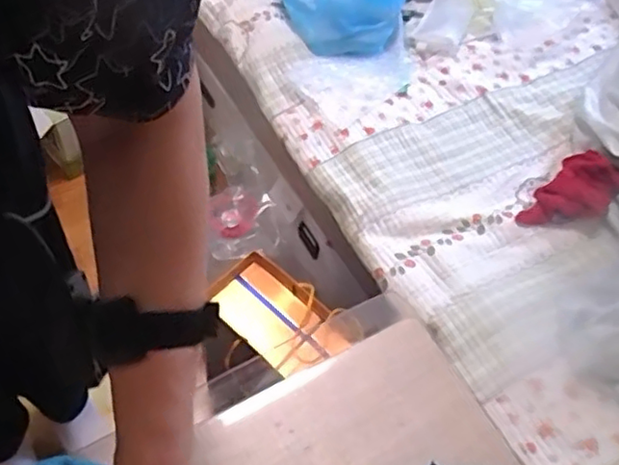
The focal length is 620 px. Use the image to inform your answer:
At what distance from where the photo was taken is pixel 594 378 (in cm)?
86.9

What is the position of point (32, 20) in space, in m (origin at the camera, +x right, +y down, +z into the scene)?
(-0.107, -0.082, 0.228)

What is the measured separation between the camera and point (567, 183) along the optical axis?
105.5 centimetres

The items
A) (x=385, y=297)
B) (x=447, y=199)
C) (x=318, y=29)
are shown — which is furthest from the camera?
(x=318, y=29)

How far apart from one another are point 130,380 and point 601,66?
1.13 m

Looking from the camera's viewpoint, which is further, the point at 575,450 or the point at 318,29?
the point at 318,29

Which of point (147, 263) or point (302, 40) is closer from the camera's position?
point (147, 263)

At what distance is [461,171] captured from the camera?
1094 millimetres

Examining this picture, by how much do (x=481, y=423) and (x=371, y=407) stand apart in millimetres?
88

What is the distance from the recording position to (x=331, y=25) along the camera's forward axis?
3.916 ft

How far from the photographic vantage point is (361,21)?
1200 millimetres

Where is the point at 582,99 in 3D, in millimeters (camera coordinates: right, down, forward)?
(494, -244, 1182)

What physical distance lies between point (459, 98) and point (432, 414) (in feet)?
2.62

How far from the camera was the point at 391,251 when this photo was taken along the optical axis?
0.99 m

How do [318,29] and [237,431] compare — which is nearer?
[237,431]

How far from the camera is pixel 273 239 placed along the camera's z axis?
44.36 inches

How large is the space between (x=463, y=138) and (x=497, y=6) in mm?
316

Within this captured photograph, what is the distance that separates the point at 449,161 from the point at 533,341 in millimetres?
350

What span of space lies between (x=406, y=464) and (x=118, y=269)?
293 mm

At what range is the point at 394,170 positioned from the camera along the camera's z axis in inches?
42.84

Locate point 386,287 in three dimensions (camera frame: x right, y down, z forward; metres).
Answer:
(0.114, 0.082, 0.970)

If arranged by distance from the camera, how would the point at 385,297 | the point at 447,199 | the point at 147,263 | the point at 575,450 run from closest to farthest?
the point at 147,263 < the point at 575,450 < the point at 385,297 < the point at 447,199

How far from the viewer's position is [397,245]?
100.3cm
